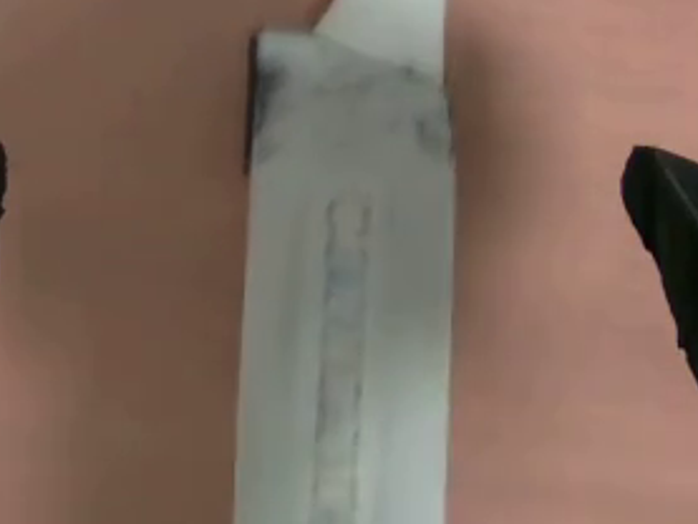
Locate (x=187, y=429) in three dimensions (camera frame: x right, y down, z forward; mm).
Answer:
(-32, 33, 166)

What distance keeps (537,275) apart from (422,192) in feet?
0.114

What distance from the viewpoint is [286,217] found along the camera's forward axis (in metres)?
0.164

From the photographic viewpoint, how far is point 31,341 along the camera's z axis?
0.163 m

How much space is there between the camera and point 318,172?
0.165 metres

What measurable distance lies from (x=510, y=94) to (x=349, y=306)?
0.067 metres

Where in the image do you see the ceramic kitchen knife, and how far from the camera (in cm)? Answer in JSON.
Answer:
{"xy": [338, 341], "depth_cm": 16.0}

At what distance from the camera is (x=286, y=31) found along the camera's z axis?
17.8cm

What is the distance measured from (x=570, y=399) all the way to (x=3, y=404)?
0.382 feet

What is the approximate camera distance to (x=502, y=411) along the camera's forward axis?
0.178 m

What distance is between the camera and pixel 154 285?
16.9 centimetres

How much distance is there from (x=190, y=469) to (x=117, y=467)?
0.014m

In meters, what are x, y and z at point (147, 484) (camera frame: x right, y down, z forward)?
(-0.040, 0.044, 0.162)

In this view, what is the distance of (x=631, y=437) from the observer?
182mm

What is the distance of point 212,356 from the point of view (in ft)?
0.555
